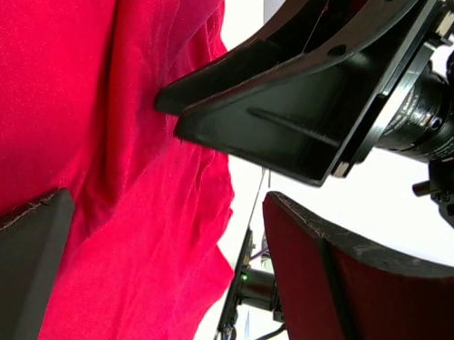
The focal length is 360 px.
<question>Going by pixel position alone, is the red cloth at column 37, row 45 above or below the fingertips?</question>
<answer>Above</answer>
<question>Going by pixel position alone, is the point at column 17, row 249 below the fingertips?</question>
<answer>Yep</answer>
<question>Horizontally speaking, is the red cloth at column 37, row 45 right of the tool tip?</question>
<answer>Nope</answer>
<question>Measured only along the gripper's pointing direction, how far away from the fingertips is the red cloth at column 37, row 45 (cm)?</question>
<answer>3.1</answer>
